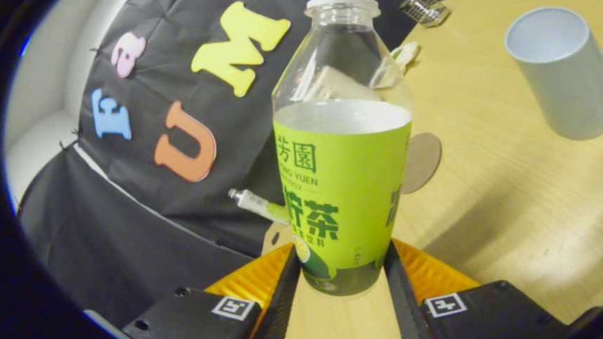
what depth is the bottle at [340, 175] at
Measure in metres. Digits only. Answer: 0.082
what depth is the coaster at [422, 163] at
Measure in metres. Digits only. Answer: 0.274
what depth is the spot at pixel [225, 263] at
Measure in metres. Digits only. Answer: 0.835
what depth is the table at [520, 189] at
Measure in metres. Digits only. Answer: 0.124
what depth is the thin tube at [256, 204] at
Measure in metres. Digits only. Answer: 0.627
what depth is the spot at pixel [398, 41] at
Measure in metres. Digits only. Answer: 0.606
